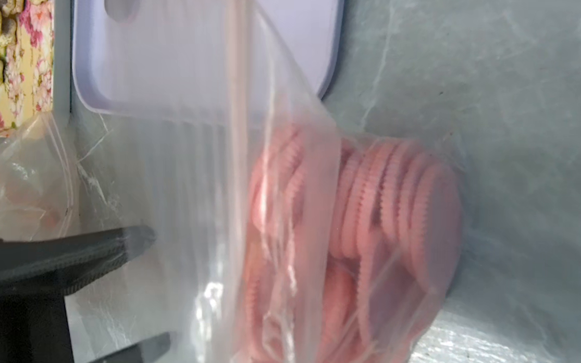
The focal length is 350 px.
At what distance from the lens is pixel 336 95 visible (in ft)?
0.566

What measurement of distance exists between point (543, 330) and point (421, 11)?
0.420ft

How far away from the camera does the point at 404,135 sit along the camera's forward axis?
15.5 cm

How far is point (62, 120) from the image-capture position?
1.003ft

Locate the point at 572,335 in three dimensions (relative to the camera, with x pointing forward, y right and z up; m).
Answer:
(0.122, 0.103, -0.052)

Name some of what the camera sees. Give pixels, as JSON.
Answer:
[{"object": "ziploc bag", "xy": [200, 110]}]

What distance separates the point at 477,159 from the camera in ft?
0.456

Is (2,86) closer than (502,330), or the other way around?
(502,330)

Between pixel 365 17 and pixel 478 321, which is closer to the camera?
pixel 478 321

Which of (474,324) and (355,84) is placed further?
(355,84)

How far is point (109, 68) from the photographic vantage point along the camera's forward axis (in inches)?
10.77

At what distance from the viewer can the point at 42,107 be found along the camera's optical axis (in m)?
0.334

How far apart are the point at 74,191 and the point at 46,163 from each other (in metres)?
0.029

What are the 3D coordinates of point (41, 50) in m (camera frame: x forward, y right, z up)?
(0.330, -0.225, 0.109)

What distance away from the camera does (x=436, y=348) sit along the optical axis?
0.483ft

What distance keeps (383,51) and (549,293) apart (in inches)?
4.46

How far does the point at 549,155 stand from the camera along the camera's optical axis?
0.126 m

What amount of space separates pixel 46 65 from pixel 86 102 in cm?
9.3
